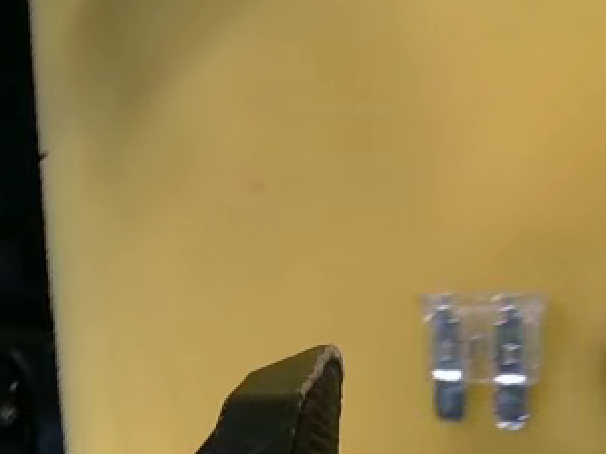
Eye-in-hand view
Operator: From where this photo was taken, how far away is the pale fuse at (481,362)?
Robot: About 11.3 centimetres.
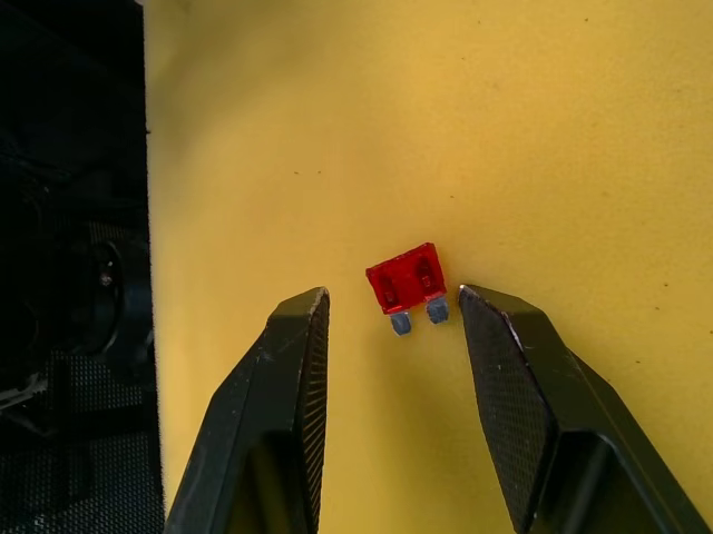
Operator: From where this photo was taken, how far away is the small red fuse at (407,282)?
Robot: About 11.1 centimetres.
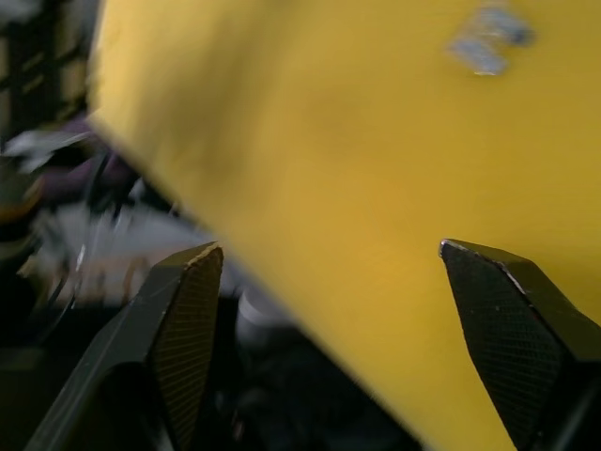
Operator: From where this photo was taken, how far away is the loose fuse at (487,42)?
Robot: About 11.7 centimetres.
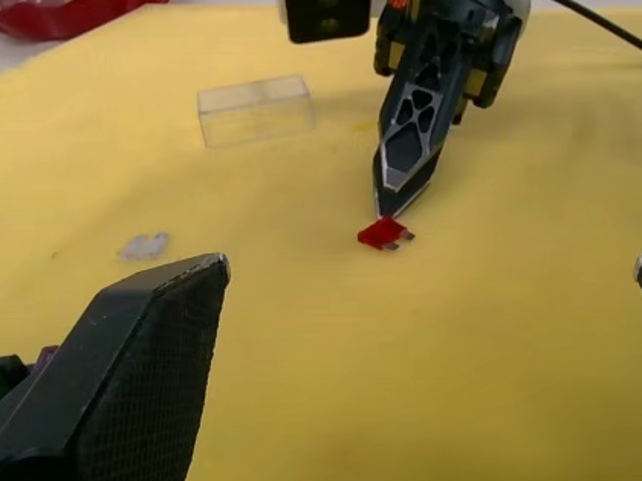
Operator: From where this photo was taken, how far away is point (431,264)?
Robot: About 23.2 centimetres.
